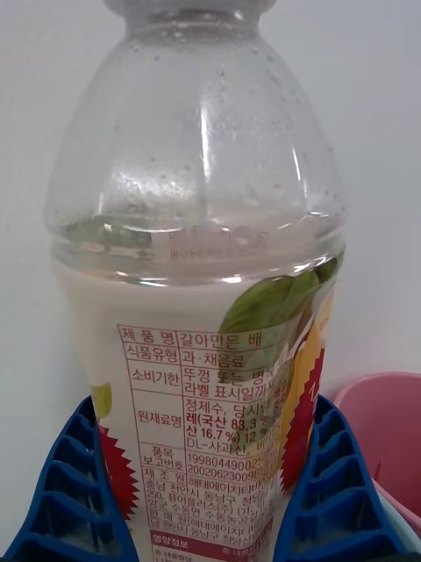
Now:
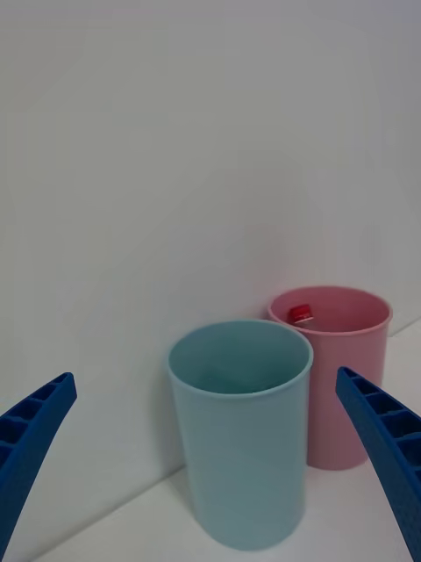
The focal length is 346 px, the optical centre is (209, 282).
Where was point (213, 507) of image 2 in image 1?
out of view
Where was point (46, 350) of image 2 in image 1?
out of view
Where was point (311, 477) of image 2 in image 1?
out of view
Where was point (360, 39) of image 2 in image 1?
out of view
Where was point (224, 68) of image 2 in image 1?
out of view
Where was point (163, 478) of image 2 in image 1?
out of view
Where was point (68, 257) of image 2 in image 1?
out of view
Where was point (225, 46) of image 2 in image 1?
out of view
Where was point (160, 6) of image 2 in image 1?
out of view
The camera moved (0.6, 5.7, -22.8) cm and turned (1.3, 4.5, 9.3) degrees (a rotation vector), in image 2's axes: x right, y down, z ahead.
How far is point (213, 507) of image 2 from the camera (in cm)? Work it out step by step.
Same point in image 1: out of view, so can't triangulate
Estimated depth ≈ 37.8 cm
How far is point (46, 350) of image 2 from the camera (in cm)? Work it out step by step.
Same point in image 1: out of view, so can't triangulate
Estimated depth ≈ 36.0 cm
